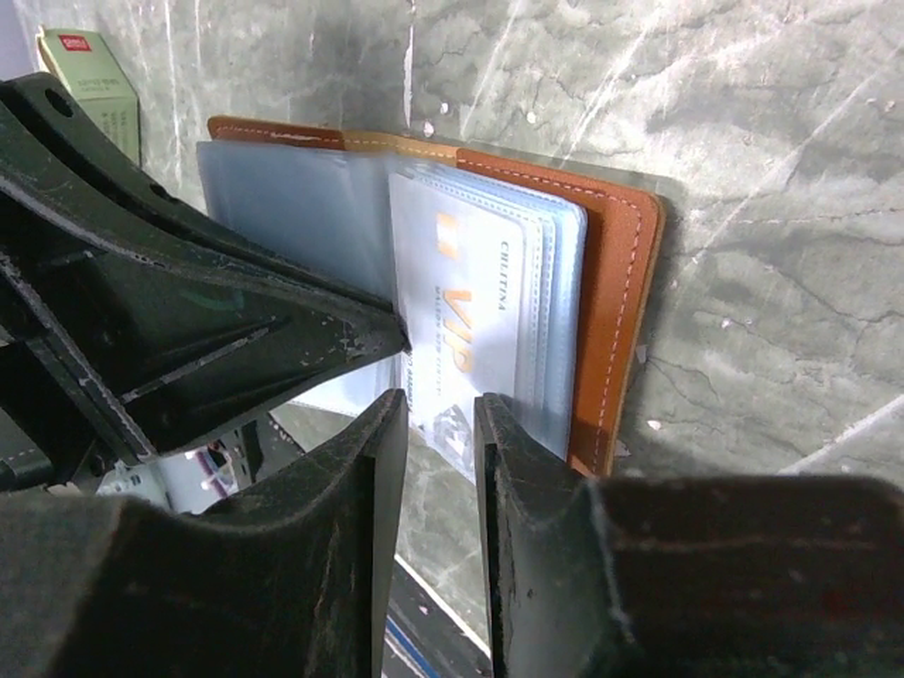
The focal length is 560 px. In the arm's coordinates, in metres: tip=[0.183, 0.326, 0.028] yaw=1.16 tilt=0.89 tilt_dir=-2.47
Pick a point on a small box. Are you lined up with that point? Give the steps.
Small box: pixel (74, 55)
Where the gripper would land if lowered vertically: (474, 385)
Error right in the image ≈ -0.302 m
Error up in the image ≈ 0.074 m
Image right, in the arm's axes = (cos(yaw), sin(yaw)) = (cos(1.16), sin(1.16)) = (0.399, 0.917)
Image up, in the arm's axes = (-sin(yaw), cos(yaw)) = (-0.917, 0.399)
Move = error right * image right + error up * image up = -0.302 * (0.399, 0.917) + 0.074 * (-0.917, 0.399) = (-0.188, -0.247) m
Target = tip + move = (0.183, 0.326) + (-0.188, -0.247) = (-0.005, 0.079) m
Distance to move = sqrt((-0.188)^2 + (-0.247)^2) = 0.310 m
Lined up (within 0.02 m)? 0.310 >= 0.02, so no
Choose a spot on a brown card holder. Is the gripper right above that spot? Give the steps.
Brown card holder: pixel (626, 218)
Where the gripper would land if lowered vertically: (474, 385)
Error right in the image ≈ 0.036 m
Error up in the image ≈ 0.055 m
Image right, in the arm's axes = (cos(yaw), sin(yaw)) = (cos(1.16), sin(1.16)) = (0.399, 0.917)
Image up, in the arm's axes = (-sin(yaw), cos(yaw)) = (-0.917, 0.399)
Move = error right * image right + error up * image up = 0.036 * (0.399, 0.917) + 0.055 * (-0.917, 0.399) = (-0.036, 0.055) m
Target = tip + move = (0.183, 0.326) + (-0.036, 0.055) = (0.147, 0.381) m
Distance to move = sqrt((-0.036)^2 + 0.055^2) = 0.066 m
Lined up (within 0.02 m)? 0.066 >= 0.02, so no
